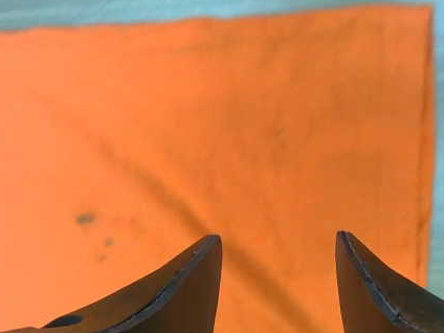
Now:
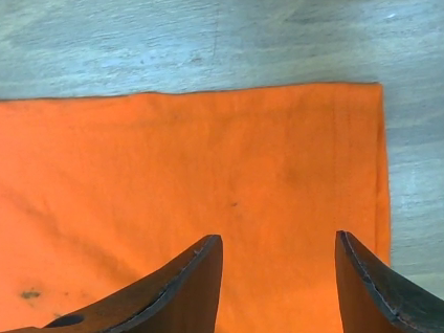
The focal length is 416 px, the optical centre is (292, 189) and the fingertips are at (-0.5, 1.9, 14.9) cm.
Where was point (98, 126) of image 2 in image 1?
[154, 50]
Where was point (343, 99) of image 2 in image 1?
[392, 23]
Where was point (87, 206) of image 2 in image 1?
[140, 132]
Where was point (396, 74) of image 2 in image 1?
out of view
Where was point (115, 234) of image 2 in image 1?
[165, 159]
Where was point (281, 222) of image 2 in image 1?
[324, 151]
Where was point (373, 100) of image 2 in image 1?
[422, 23]
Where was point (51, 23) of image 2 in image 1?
out of view
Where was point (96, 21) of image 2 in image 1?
out of view
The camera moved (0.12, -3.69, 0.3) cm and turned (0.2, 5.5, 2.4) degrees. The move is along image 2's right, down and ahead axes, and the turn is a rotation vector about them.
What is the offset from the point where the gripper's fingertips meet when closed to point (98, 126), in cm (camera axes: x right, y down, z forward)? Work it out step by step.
Same point in image 1: (154, 50)
Lens distortion: small
Without the rotation = (154, 50) rotated by (-0.2, -5.5, -2.4) degrees = (102, 53)
Shift in y = 53 - 126 = -73 px
Pixels from centre = 53 - 189 = -136 px
Depth = (focal length × move down - pixels from centre × move ahead) / shift = (416 × (-3.69) - (-136) × 0.3) / (-73) = (-1535.04 - (-40.8)) / (-73) = -1494.24 / (-73) = 20.5 cm
Right of the camera = (x - centre x) × depth / focal length = (98 - 292) × 20.5 / 416 = -9.6 cm
Down from the camera = (y - centre y) × depth / focal length = (126 - 189) × 20.5 / 416 = -3.1 cm
Offset = (right, down, depth) - fingertips = (-9.6, -3.1, 20.5) - (-0.5, 1.9, 14.9) = (-9.1, -5.0, 5.6) cm
Between the fingers? no
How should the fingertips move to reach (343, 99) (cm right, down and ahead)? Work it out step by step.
Same point in image 1: (392, 23)
Lens distortion: small
Without the rotation = (392, 23) rotated by (-0.2, -5.5, -2.4) degrees = (344, 24)
Shift in y = 24 - 99 = -75 px
Pixels from centre = 24 - 189 = -165 px
Depth = (focal length × move down - pixels from centre × move ahead) / shift = (416 × (-3.69) - (-165) × 0.3) / (-75) = (-1535.04 - (-49.5)) / (-75) = -1485.54 / (-75) = 19.8 cm
Right of the camera = (x - centre x) × depth / focal length = (343 - 292) × 19.8 / 416 = 2.4 cm
Down from the camera = (y - centre y) × depth / focal length = (99 - 189) × 19.8 / 416 = -4.3 cm
Offset = (right, down, depth) - fingertips = (2.4, -4.3, 19.8) - (-0.5, 1.9, 14.9) = (2.9, -6.2, 4.9) cm
Between the fingers? no
